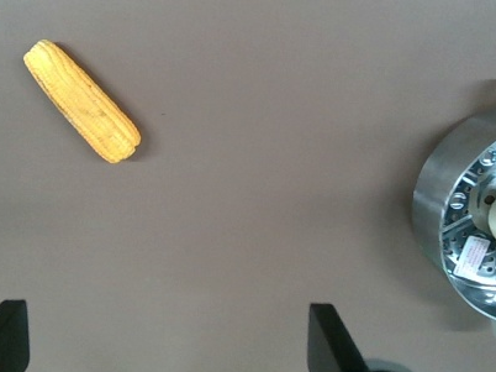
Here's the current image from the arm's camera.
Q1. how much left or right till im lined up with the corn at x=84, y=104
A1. 0.112 m to the left.

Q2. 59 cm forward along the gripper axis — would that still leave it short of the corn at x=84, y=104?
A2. No.

